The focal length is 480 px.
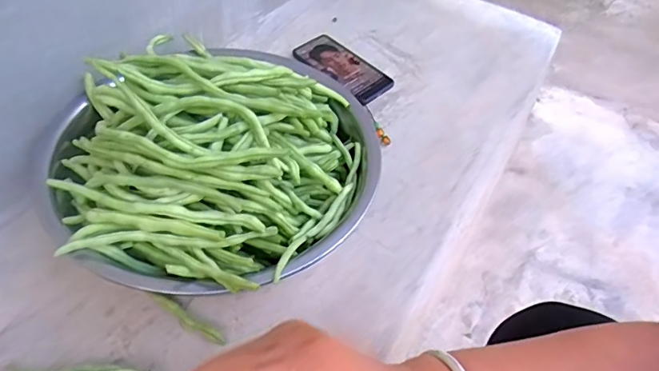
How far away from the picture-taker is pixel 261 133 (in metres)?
0.44

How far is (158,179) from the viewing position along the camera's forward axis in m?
0.42

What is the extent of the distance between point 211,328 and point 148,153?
0.19 metres

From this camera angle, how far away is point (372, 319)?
0.53 meters

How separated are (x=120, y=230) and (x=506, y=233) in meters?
0.73

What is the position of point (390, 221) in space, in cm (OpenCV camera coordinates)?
(7.7, 4.5, 61.2)

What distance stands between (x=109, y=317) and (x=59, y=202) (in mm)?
128

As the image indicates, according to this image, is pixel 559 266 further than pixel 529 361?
Yes

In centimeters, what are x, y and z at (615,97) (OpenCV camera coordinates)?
(75.7, -23.4, 128.5)

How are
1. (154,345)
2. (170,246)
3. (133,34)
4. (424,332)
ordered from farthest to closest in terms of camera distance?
(424,332)
(133,34)
(154,345)
(170,246)

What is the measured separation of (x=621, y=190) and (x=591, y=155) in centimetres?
9.9

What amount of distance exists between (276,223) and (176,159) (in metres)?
0.11

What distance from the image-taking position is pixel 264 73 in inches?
18.83

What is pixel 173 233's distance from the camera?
42.3cm

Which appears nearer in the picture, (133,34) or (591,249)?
(133,34)

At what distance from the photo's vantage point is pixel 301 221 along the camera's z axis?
0.50 m

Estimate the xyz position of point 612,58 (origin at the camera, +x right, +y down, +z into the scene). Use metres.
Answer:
(0.807, -0.362, 1.384)

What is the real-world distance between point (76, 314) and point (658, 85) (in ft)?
4.81

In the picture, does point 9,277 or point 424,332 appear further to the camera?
point 424,332

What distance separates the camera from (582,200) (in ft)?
3.28

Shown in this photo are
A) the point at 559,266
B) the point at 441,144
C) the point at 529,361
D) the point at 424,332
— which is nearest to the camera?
the point at 529,361

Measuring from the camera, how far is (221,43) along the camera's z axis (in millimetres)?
744

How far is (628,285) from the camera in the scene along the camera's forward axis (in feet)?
2.97
